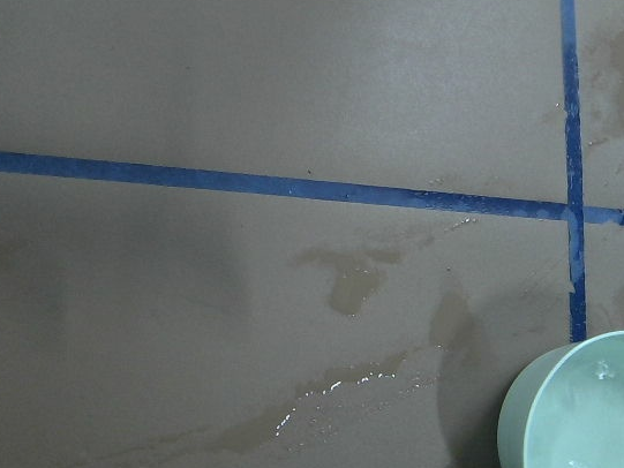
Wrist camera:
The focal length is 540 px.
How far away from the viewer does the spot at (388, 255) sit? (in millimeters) 285 mm
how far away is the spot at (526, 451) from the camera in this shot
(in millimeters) 241 mm
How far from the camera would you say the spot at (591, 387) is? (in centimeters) 28.5 cm
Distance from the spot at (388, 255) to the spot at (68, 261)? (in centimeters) 15.9 cm
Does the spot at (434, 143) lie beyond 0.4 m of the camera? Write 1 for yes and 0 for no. 0
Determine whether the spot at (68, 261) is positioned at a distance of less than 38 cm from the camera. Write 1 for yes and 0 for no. 1
